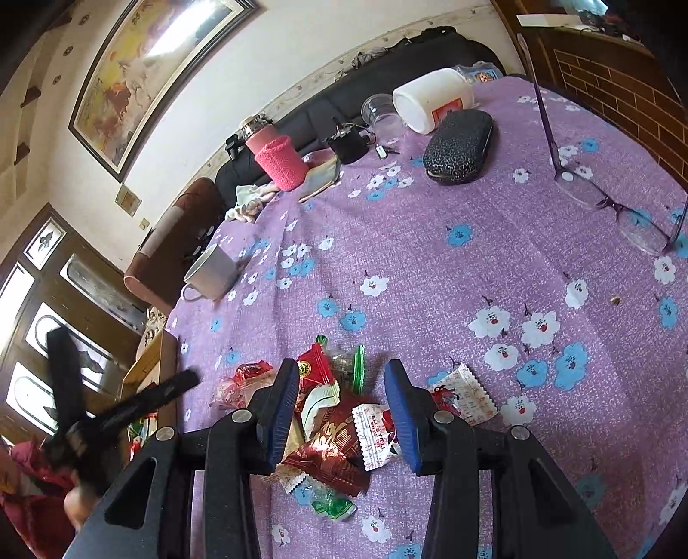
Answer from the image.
The distance between the lens and pixel 244,337 is 0.303 meters.
In this image, the depth of pixel 458,297 is roughly 0.174 meters.
In camera coordinates, pixel 515,324 has a depth of 0.138 meters.
Between pixel 293,212 and pixel 143,250, the distance is 1.299 meters.
